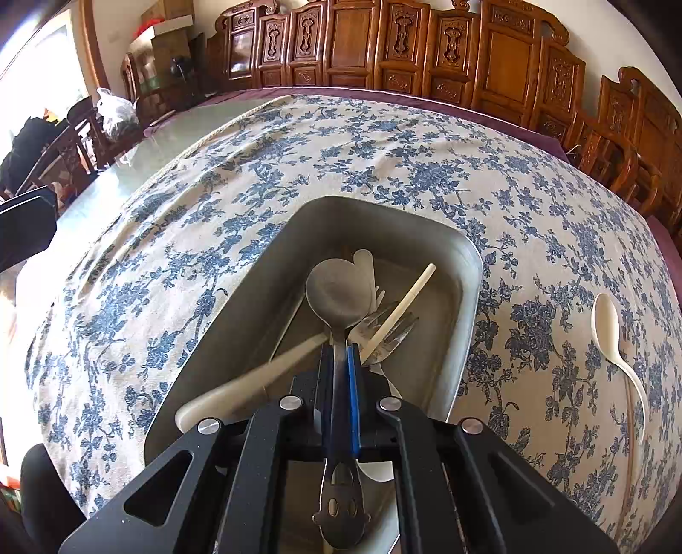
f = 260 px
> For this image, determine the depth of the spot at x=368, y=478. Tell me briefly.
It's about 12.2cm away.
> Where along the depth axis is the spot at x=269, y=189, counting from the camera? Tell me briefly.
Close to 27.8cm.
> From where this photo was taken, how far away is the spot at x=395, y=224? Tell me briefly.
Roughly 17.3cm.
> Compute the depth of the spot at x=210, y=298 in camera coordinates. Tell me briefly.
The camera is 19.8cm from the spot at x=210, y=298.
